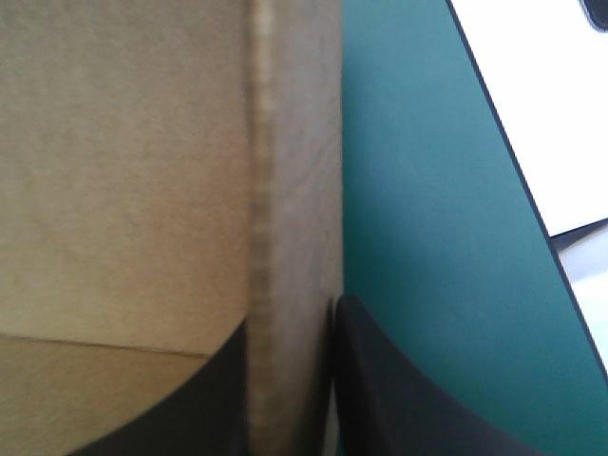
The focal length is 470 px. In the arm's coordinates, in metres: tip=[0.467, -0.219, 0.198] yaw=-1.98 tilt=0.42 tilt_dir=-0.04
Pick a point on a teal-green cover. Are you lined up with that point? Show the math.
Teal-green cover: pixel (450, 265)
Going straight down, the gripper lands at: (341, 275)
Offset right in the image ≈ 0.055 m
Offset up in the image ≈ 0.007 m
Image right, in the arm's axes = (cos(yaw), sin(yaw)) = (cos(-1.98), sin(-1.98)) = (-0.398, -0.917)
Image up, in the arm's axes = (-sin(yaw), cos(yaw)) = (0.917, -0.398)
Move = offset right × image right + offset up × image up = 0.055 × (-0.398, -0.917) + 0.007 × (0.917, -0.398) = (-0.015, -0.053) m
Goal = tip + move = (0.467, -0.219) + (-0.015, -0.053) = (0.452, -0.272) m
Distance to move = √((-0.015)² + (-0.053)²) = 0.055 m
Lined up (within 0.02 m)? 0.055 ≥ 0.02, so no
